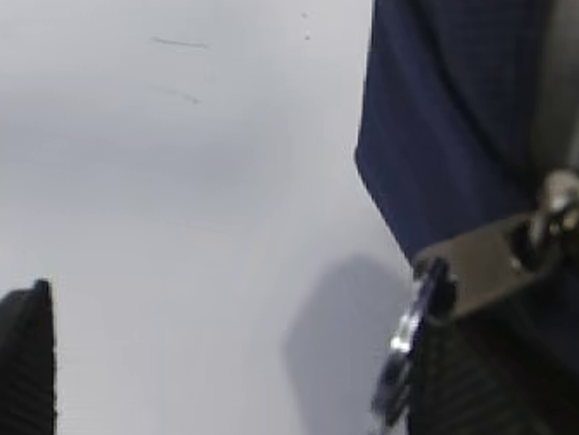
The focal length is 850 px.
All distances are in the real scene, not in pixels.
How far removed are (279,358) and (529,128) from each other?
116 millimetres

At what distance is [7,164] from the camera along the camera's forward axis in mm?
219

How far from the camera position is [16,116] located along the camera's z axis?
8.92 inches

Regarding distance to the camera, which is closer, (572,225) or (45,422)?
(572,225)

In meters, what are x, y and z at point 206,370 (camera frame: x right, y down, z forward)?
(-0.018, 0.034, 0.189)

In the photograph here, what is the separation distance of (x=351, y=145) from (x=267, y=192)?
0.025m

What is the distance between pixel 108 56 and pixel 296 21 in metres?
0.054

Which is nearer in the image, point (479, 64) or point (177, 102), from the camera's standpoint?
point (479, 64)

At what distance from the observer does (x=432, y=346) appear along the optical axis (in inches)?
4.24

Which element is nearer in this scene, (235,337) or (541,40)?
(541,40)

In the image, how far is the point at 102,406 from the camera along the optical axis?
0.614 feet

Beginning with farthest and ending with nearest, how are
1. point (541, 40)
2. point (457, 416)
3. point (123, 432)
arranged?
point (123, 432) → point (457, 416) → point (541, 40)

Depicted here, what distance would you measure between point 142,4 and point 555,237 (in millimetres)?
182

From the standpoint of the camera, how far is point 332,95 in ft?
0.721

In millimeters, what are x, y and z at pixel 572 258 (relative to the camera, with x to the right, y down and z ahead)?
(28, 4, 86)

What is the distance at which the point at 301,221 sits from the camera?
0.204m

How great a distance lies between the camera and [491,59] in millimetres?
82

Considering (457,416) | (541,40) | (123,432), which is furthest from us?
(123,432)

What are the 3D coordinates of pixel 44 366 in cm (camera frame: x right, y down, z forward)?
(-3.2, 1.9, 11.1)

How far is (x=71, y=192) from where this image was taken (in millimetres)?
213

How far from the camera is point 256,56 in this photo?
0.750ft

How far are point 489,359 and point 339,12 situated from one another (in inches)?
6.08

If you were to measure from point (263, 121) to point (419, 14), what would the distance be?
120 mm
